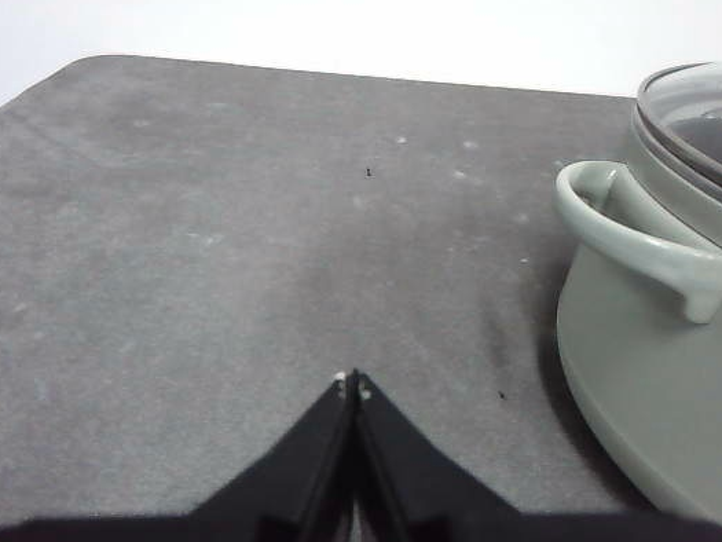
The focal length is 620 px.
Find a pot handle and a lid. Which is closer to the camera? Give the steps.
Pot handle: pixel (689, 264), depth ≈ 19.2 cm
Lid: pixel (707, 136), depth ≈ 30.0 cm
Depths: 19.2 < 30.0
Closer to the camera: pot handle
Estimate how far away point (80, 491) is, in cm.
24.8
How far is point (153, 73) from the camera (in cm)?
70.2
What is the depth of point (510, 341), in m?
0.343
